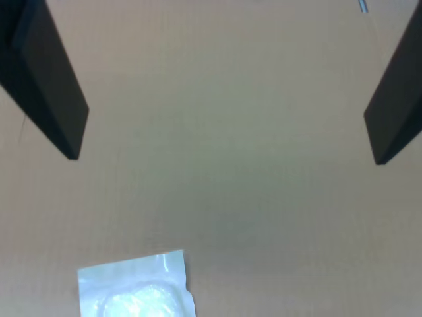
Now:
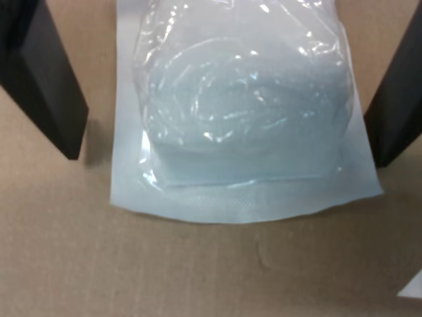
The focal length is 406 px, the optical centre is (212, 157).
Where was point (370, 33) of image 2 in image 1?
[207, 296]
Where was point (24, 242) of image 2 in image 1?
out of view
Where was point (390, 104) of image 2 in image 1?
out of view
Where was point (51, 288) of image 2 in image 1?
out of view
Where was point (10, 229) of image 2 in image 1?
out of view
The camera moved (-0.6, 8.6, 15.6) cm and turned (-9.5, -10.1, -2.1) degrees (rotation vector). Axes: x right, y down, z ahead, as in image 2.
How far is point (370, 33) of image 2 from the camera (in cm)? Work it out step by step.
In image 1: (207, 296)
Lens distortion: small
Corrected for the turn = (207, 296) rotated by (9.5, 10.1, 2.1) degrees = (274, 226)
Disparity in y = 226 − 33 = 193 px
Pixels from centre = 226 − 157 = 69 px
Depth = (focal length × move down − pixels from centre × move ahead) / disparity = (406 × 8.6 − 69 × 15.6) / 193 = (3491.6 − 1076.4) / 193 = 2415.2 / 193 = 12.5 cm
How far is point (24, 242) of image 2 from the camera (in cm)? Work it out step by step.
In image 1: out of view, so can't triangulate
Depth by eye ≈ 11.1 cm
